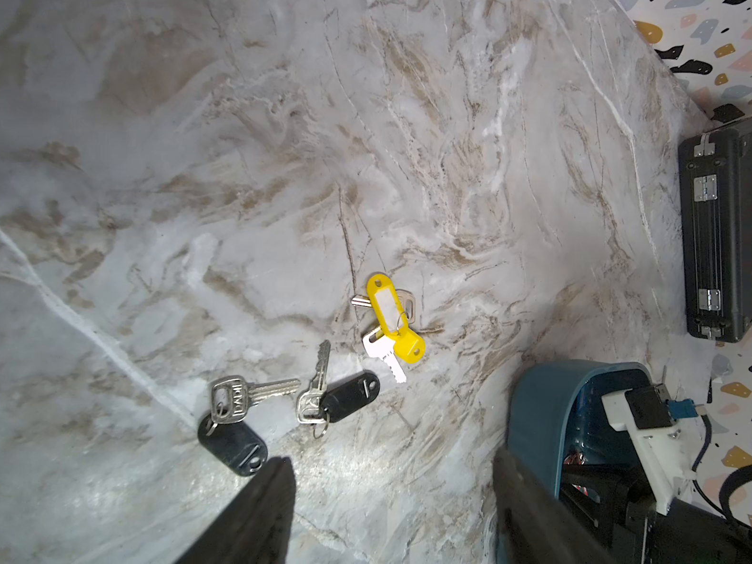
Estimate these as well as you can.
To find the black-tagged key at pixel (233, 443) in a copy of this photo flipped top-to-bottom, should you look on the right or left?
left
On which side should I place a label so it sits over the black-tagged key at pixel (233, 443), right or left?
left
